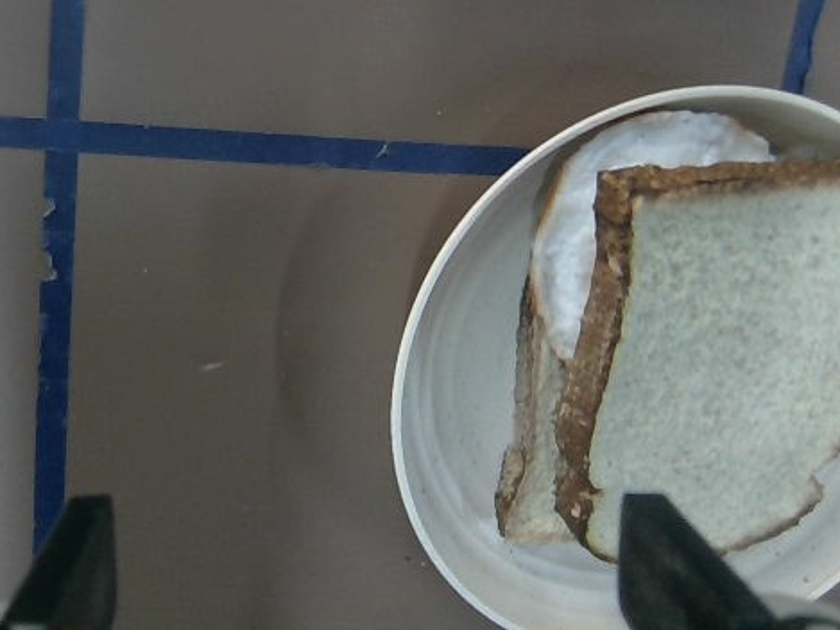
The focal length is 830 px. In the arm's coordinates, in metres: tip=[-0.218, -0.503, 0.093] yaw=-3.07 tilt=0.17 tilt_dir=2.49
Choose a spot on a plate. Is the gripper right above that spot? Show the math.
Plate: at (452, 416)
Where the gripper would land: (286, 315)
Error right in the picture ≈ 0.055 m
Error up in the picture ≈ -0.036 m
Picture right, in the arm's axes = (cos(yaw), sin(yaw)) = (cos(-3.07), sin(-3.07)) = (-0.997, -0.072)
Picture up, in the arm's axes = (-sin(yaw), cos(yaw)) = (0.072, -0.997)
Move = error right · picture right + error up · picture up = 0.055 · (-0.997, -0.072) + (-0.036) · (0.072, -0.997) = (-0.057, 0.032) m
Goal = tip + move = (-0.218, -0.503) + (-0.057, 0.032) = (-0.275, -0.471) m
Distance to move = √((-0.057)² + 0.032²) = 0.065 m
Lined up (within 0.02 m)? 0.065 ≥ 0.02, so no
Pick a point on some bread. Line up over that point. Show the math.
Bread: at (713, 385)
Where the gripper would land: (286, 315)
Error right in the picture ≈ 0.124 m
Error up in the picture ≈ -0.014 m
Picture right, in the arm's axes = (cos(yaw), sin(yaw)) = (cos(-3.07), sin(-3.07)) = (-0.997, -0.072)
Picture up, in the arm's axes = (-sin(yaw), cos(yaw)) = (0.072, -0.997)
Move = error right · picture right + error up · picture up = 0.124 · (-0.997, -0.072) + (-0.014) · (0.072, -0.997) = (-0.125, 0.005) m
Goal = tip + move = (-0.218, -0.503) + (-0.125, 0.005) = (-0.343, -0.498) m
Distance to move = √((-0.125)² + 0.005²) = 0.125 m
Lined up before the move (within 0.02 m)? 0.125 ≥ 0.02, so no
